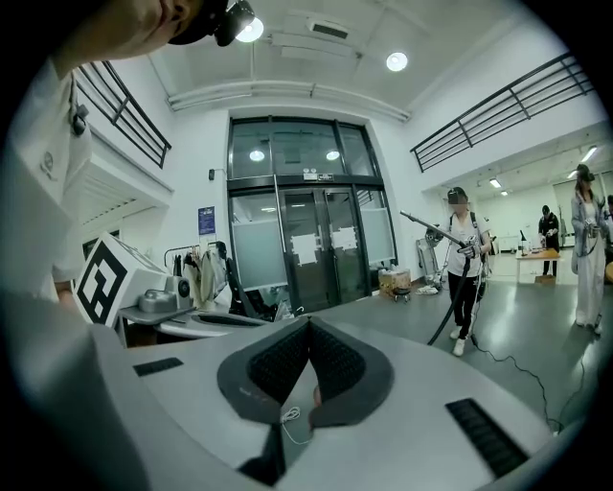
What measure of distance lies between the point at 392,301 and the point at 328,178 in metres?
2.722

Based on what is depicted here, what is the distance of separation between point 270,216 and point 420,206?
144.85 inches

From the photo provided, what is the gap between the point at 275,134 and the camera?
9.242 ft

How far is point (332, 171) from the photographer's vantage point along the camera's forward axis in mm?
3023

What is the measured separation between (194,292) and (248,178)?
2097 mm

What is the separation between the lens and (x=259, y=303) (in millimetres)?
2690

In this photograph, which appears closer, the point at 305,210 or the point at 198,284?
the point at 198,284

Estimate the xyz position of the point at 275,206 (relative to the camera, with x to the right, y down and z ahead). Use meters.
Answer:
(-0.627, -0.702, 2.649)

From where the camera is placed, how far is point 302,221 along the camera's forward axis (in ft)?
8.876

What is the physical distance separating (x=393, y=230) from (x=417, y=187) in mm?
1470

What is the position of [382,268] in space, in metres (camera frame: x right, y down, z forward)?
(1.690, 0.574, 3.083)

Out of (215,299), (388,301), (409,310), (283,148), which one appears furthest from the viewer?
(283,148)

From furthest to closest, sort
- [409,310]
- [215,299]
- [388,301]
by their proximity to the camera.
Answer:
1. [388,301]
2. [409,310]
3. [215,299]

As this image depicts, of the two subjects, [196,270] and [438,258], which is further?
[438,258]

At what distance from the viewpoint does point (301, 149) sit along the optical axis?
2917 millimetres

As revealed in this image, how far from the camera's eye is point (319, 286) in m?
2.709

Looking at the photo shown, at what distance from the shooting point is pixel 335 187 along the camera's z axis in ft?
9.526

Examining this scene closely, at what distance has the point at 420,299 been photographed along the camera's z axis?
218.6 centimetres

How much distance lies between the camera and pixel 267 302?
8.739 feet

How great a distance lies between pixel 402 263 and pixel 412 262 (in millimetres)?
246

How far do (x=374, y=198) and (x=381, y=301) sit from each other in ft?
7.578

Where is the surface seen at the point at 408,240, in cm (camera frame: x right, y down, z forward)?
(229.4, -8.4, 295.6)
